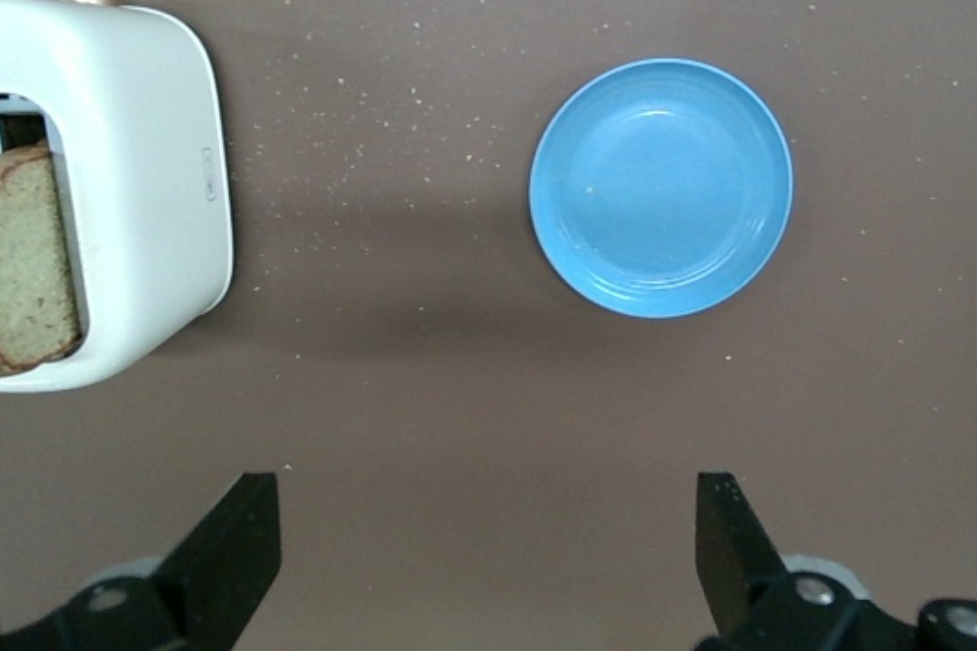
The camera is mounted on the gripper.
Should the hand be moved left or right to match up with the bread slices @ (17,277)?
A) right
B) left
B) left
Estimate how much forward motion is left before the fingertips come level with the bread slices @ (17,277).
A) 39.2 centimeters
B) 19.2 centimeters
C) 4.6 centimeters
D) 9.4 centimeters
B) 19.2 centimeters
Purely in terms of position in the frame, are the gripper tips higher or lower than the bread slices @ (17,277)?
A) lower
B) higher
A) lower
